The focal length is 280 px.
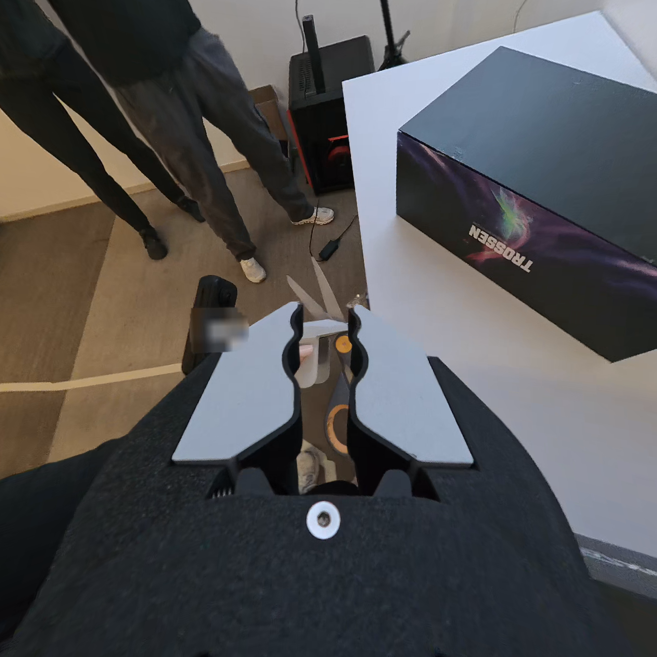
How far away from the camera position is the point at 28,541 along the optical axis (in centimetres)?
21.5

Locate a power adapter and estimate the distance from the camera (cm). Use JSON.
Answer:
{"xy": [329, 245], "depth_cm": 158.7}

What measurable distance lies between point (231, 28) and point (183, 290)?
4.431ft

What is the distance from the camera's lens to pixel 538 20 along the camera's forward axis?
1.035 meters

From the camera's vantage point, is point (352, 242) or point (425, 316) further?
point (352, 242)

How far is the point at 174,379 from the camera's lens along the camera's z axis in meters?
1.517

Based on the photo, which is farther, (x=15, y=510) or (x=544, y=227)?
(x=544, y=227)

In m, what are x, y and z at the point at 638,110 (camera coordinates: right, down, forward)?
(0.465, -0.328, 0.414)

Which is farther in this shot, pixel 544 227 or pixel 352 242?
pixel 352 242

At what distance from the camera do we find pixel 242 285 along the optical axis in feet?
5.440

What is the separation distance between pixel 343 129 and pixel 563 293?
4.485 ft

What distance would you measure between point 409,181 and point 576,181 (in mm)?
275

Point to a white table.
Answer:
(462, 373)

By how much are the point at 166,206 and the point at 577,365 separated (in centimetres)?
247.1

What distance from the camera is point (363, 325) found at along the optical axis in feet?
0.360

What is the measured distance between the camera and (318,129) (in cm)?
139.3

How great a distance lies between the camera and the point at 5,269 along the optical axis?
7.074 ft

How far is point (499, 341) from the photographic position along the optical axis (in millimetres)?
545

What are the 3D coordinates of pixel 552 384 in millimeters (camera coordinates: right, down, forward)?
(406, 101, 499)
